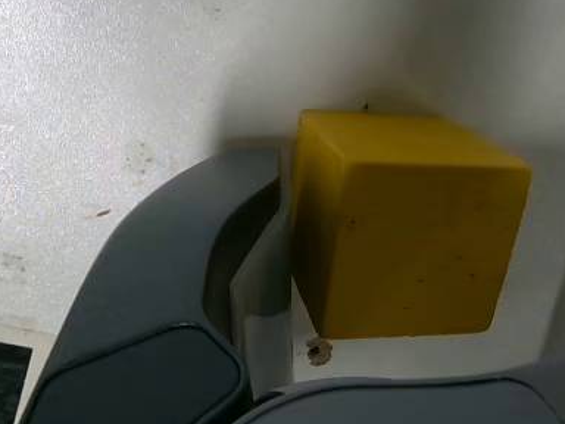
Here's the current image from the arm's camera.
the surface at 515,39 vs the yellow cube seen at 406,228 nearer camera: The yellow cube seen at 406,228.
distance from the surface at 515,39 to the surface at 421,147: 2 inches.
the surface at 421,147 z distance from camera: 4 inches.
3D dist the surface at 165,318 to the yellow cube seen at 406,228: 2 inches.
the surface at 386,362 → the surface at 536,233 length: 2 inches.
